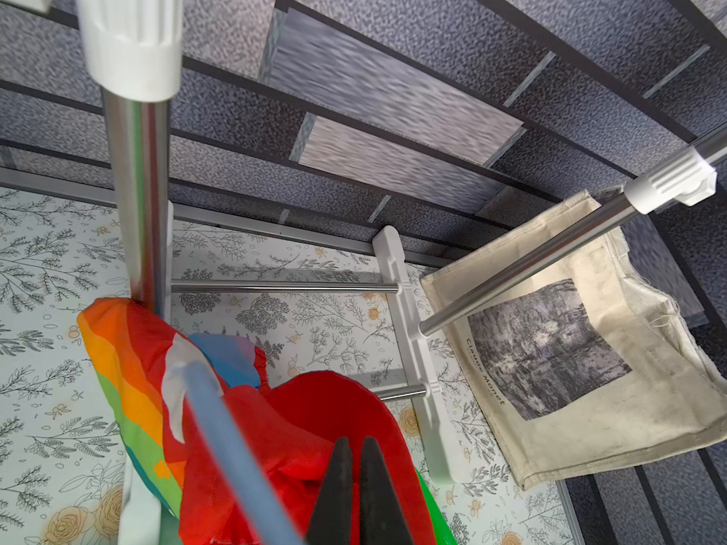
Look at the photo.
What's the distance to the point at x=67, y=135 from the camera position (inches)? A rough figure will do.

15 in

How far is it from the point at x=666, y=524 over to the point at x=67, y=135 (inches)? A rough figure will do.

38 in

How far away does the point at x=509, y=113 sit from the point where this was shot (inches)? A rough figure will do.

18 in

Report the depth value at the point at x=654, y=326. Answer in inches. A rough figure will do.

19 in

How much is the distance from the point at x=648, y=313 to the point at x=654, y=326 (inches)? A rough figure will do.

1 in

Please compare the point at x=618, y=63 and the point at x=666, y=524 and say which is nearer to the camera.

the point at x=618, y=63

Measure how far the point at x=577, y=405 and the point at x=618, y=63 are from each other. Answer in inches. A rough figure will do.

16 in

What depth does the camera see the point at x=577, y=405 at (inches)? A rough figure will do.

18 in

